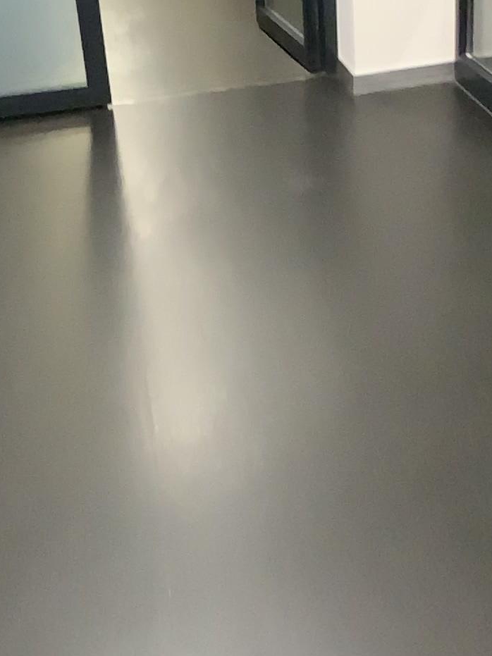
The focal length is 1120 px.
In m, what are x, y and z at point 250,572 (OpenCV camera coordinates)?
(0.01, 0.43, 2.06)

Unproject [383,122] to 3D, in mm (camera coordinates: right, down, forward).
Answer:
(491, -731, 3991)

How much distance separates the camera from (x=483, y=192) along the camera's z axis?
3.43 meters

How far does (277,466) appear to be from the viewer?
2.32m

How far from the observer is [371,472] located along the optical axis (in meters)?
2.29

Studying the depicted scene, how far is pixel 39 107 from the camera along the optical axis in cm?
434

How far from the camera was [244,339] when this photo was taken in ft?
9.02

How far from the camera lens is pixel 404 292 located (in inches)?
115

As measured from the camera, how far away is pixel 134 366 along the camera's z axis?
2678 mm

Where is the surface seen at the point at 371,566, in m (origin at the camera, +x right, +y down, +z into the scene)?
(0.22, 0.42, 2.05)

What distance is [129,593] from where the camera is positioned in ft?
6.66

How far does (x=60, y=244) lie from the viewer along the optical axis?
10.7ft
